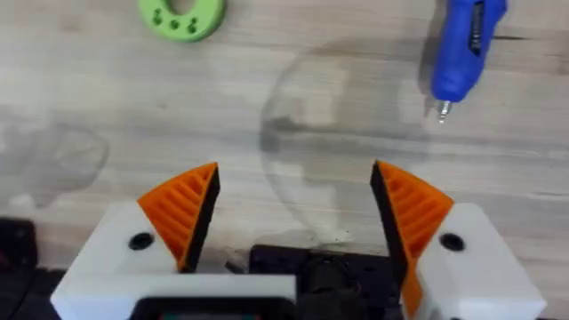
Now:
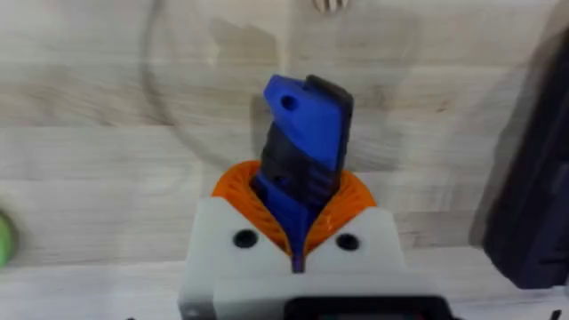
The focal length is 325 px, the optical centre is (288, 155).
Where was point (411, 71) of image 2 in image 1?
out of view
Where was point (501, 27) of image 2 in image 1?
out of view
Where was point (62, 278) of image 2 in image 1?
[243, 64]
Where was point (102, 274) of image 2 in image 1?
[276, 63]
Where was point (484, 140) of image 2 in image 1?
out of view
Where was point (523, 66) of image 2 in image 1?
out of view
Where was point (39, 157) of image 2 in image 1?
out of view
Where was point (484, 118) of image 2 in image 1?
out of view
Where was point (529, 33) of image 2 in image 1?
out of view
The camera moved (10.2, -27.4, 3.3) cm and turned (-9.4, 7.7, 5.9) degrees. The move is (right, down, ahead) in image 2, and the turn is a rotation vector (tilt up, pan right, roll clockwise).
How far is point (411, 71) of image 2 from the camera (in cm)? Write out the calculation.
In image 1: out of view, so can't triangulate
Depth ~ 25.8 cm
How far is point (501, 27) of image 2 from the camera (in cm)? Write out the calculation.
In image 1: out of view, so can't triangulate
Depth ~ 24.9 cm
